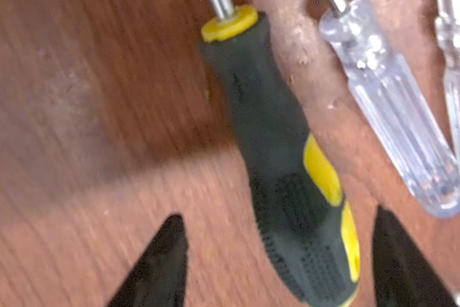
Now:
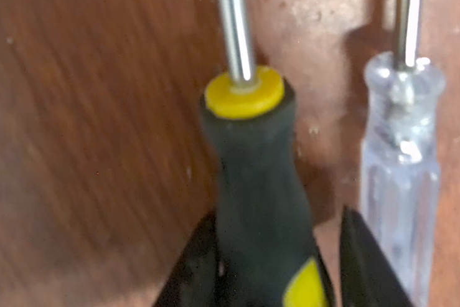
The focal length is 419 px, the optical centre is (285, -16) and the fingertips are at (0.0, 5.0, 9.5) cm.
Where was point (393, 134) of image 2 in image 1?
[353, 62]
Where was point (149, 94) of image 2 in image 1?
[176, 29]
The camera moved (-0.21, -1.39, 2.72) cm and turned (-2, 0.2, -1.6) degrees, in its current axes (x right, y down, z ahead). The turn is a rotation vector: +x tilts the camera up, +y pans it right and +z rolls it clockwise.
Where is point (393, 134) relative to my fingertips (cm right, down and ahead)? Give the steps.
In image 1: (353, 62)
Lens distortion: small
With the camera's turn undone = (353, 62) rotated by (2, -0.2, 1.6) degrees = (349, 49)
Parallax in y = 49 - 134 = -85 px
Pixels from centre = 49 - (-16) = 65 px
Depth = (focal length * move down - pixels from centre * move ahead) / parallax = (419 * (-1.39) - 65 * 2.72) / (-85) = (-582.41 - 176.8) / (-85) = -759.21 / (-85) = 8.9 cm
Right of the camera ~ 2.3 cm
Down from the camera ~ 3.0 cm
From the fingertips = (right, down, depth) - fingertips = (2.3, 3.0, 8.9) - (0.0, 5.0, 9.5) = (2.3, -2.0, -0.6) cm
Would the fingertips close on that exact spot? no
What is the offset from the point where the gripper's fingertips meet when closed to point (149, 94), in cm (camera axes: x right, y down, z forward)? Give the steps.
In image 1: (176, 29)
Lens distortion: small
With the camera's turn undone = (176, 29) rotated by (2, -0.2, 1.6) degrees = (174, 11)
Parallax in y = 11 - 94 = -83 px
Pixels from centre = 11 - (-16) = 27 px
Depth = (focal length * move down - pixels from centre * move ahead) / parallax = (419 * (-1.39) - 27 * 2.72) / (-83) = (-582.41 - 73.44) / (-83) = -655.85 / (-83) = 7.9 cm
Right of the camera = (x - centre x) * depth / focal length = (149 - 285) * 7.9 / 419 = -2.6 cm
Down from the camera = (y - centre y) * depth / focal length = (94 - (-16)) * 7.9 / 419 = 2.1 cm
From the fingertips = (right, down, depth) - fingertips = (-2.6, 2.1, 7.9) - (0.0, 5.0, 9.5) = (-2.6, -2.9, -1.6) cm
Would the fingertips close on that exact spot? no
